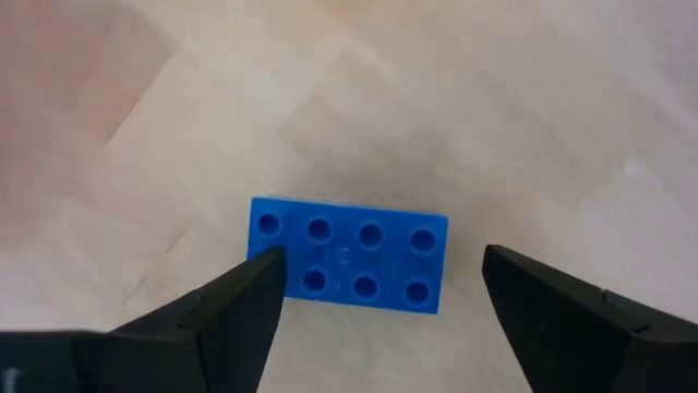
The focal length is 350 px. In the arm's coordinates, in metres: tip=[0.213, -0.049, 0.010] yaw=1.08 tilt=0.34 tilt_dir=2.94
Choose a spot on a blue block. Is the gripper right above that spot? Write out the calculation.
Blue block: pixel (349, 253)
Going straight down, the gripper lands at: (384, 255)
Error right in the picture ≈ -0.012 m
Error up in the picture ≈ 0.001 m
Picture right, in the arm's axes = (cos(yaw), sin(yaw)) = (cos(1.08), sin(1.08)) = (0.471, 0.882)
Picture up, in the arm's axes = (-sin(yaw), cos(yaw)) = (-0.882, 0.471)
Move = error right × picture right + error up × picture up = -0.012 × (0.471, 0.882) + 0.001 × (-0.882, 0.471) = (-0.007, -0.010) m
Goal = tip + move = (0.213, -0.049) + (-0.007, -0.010) = (0.206, -0.059) m
Length of the move = √((-0.007)² + (-0.010)²) = 0.012 m
Lined up (within 0.02 m)? 0.012 < 0.02, so yes
